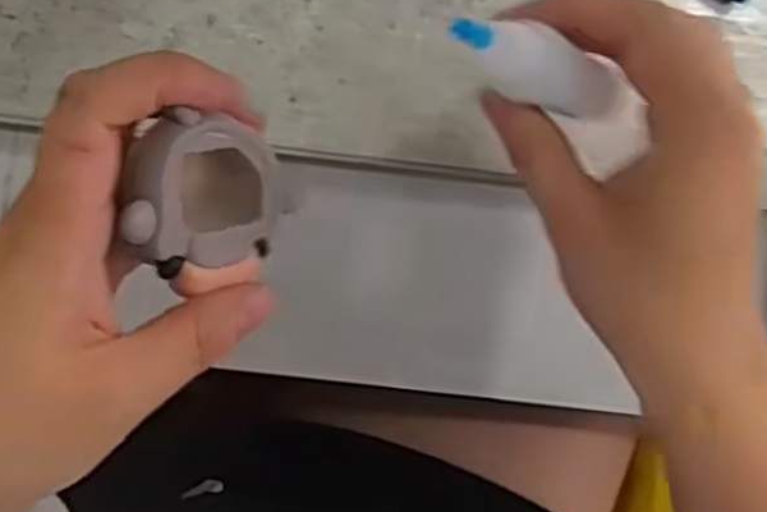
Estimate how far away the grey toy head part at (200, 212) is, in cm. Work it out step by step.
Edge pixels: (188, 107), (188, 295)
Actual span ~ 5.1 cm
Span in the image = 295 - 107 = 188 px
Focal length ~ 930 px
Depth = focal length * actual span / span in the image = 930 * 5.1 / 188 = 25.2 cm
